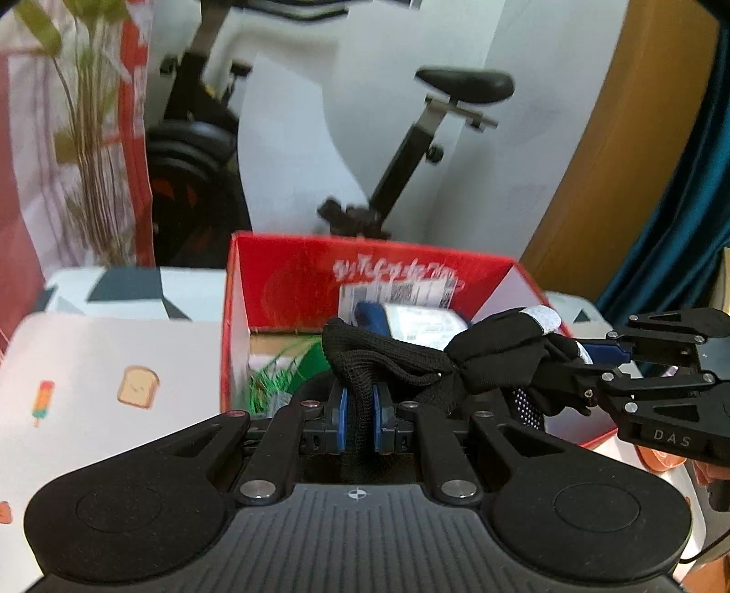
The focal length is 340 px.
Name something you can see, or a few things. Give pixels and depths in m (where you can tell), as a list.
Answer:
- open red cardboard box (292, 278): 0.312 m
- blue-and-white packet (411, 319): 0.332 m
- exercise bike (411, 151): 0.790 m
- teal curtain (675, 228)

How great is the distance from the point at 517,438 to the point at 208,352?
1.050 ft

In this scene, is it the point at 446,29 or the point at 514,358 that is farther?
the point at 446,29

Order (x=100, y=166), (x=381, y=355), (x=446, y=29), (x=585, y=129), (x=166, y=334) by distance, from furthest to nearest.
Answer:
(x=446, y=29), (x=585, y=129), (x=100, y=166), (x=166, y=334), (x=381, y=355)

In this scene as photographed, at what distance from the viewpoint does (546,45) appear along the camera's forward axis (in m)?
0.587

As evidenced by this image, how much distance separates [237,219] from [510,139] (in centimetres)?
74.7

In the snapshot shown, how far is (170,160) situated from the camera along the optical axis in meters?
0.675

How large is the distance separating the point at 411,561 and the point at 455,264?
331 mm

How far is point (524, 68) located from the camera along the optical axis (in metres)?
0.692

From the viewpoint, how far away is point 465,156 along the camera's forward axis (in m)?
1.014

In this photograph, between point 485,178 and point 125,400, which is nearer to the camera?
point 125,400

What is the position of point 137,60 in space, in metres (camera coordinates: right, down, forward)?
(-0.409, -0.454, 0.398)

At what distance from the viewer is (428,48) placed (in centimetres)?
81.6

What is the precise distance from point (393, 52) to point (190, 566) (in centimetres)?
113.9

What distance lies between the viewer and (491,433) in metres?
0.079

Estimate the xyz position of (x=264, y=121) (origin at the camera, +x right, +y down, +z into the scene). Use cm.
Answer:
(-22.5, -43.9, 69.5)

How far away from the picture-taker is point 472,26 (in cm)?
76.2

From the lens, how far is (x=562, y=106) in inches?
22.95
